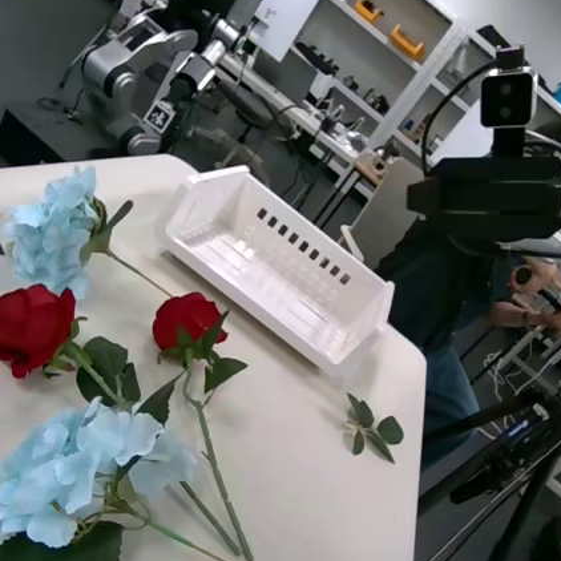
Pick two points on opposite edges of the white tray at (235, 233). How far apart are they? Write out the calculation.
Real size ≈ 36.2 cm
Edges: (181, 187), (372, 342)
Size in the image = √((372 - 181)² + (342 - 187)²) = 246 px
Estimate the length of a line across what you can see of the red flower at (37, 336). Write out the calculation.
Real size ≈ 7.6 cm
Edges: (37, 285), (37, 367)
Size in the image = 367 - 285 = 82 px
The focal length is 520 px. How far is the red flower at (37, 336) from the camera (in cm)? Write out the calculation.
Distance = focal length × real size / size in the image = 520 × 7.6 / 82 = 48.2 cm
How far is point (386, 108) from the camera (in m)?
5.616
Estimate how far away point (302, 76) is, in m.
3.010
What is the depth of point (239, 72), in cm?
285.9
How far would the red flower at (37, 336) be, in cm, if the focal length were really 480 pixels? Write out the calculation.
Distance = focal length × real size / size in the image = 480 × 7.6 / 82 = 44.5 cm
